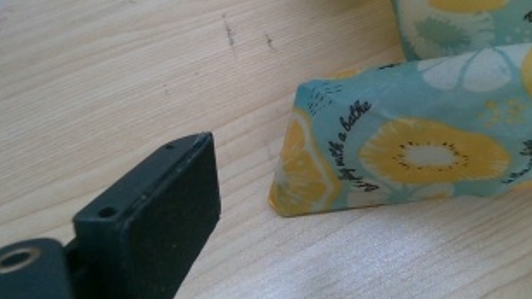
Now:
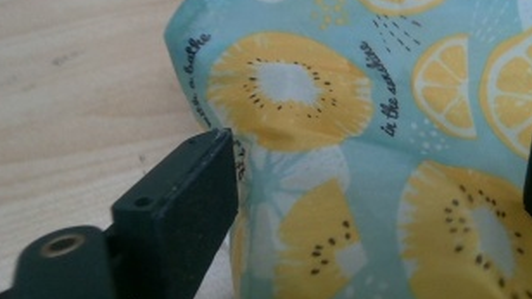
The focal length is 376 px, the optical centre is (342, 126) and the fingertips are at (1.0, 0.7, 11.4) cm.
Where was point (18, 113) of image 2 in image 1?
[154, 6]
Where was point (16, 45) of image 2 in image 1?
out of view
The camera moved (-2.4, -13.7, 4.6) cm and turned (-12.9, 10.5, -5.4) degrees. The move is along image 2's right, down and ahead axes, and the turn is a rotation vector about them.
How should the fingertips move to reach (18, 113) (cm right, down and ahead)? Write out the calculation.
Same point in image 1: (154, 6)
Lens distortion: small
Without the rotation = (154, 6) rotated by (12.9, -10.5, 5.4) degrees = (47, -147)
Parallax in y = -147 - 113 = -260 px
Pixels from centre = -147 - 126 = -273 px
Depth = (focal length × move down - pixels from centre × move ahead) / parallax = (376 × (-13.7) - (-273) × 4.6) / (-260) = (-5151.2 - (-1255.8)) / (-260) = -3895.4 / (-260) = 15.0 cm
Right of the camera ≈ -13.1 cm
Down from the camera ≈ -0.5 cm
From the fingertips = (right, down, depth) - fingertips = (-13.1, -0.5, 15.0) - (1.0, 0.7, 11.4) = (-14.1, -1.2, 3.6) cm
Would the fingertips close on that exact spot? no
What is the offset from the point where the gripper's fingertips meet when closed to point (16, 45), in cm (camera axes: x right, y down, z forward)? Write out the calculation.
Same point in image 1: out of view, so can't triangulate
Depth by eye ≈ 15.8 cm
Right of the camera = (x - centre x) × depth / focal length = (16 - 342) × 15.8 / 376 = -13.7 cm
Down from the camera = (y - centre y) × depth / focal length = (45 - 126) × 15.8 / 376 = -3.4 cm
From the fingertips = (right, down, depth) - fingertips = (-13.7, -3.4, 15.8) - (1.0, 0.7, 11.4) = (-14.7, -4.1, 4.4) cm
Would the fingertips close on that exact spot? no
